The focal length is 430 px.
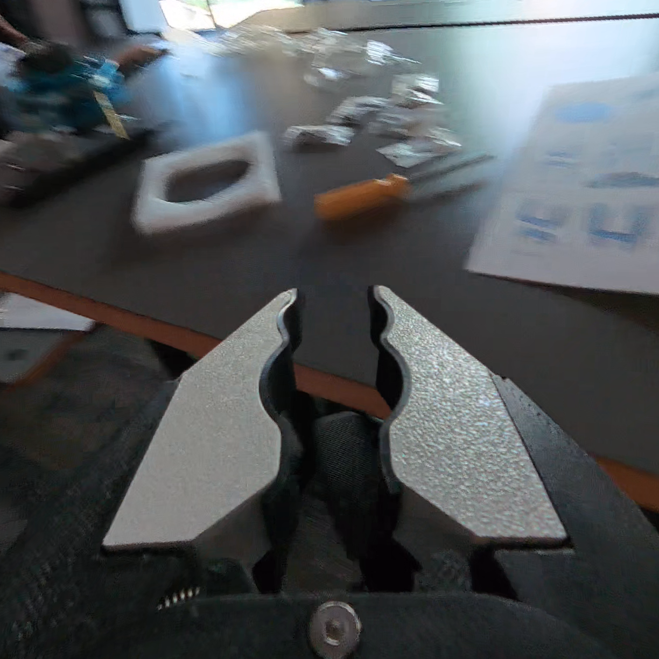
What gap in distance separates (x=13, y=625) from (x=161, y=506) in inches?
0.82

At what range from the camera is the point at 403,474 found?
0.240 ft

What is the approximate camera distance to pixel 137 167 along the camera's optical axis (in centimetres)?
46.0

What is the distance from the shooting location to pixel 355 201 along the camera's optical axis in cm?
32.7

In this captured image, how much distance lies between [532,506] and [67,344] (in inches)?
45.56

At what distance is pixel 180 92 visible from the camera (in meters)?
0.602

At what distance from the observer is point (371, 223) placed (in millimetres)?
322

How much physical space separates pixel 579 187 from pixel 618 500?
29.5 cm

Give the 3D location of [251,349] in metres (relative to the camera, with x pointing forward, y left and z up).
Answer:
(0.104, 0.018, -0.005)

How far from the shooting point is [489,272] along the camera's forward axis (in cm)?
26.5

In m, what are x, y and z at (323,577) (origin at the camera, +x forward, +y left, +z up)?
(1.219, 0.013, -0.698)

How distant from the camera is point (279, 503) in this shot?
0.072 metres

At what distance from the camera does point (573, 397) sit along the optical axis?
0.201 m

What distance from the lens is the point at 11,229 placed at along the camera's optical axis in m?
0.417

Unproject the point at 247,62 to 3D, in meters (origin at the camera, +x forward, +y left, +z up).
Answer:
(0.640, 0.118, 0.391)
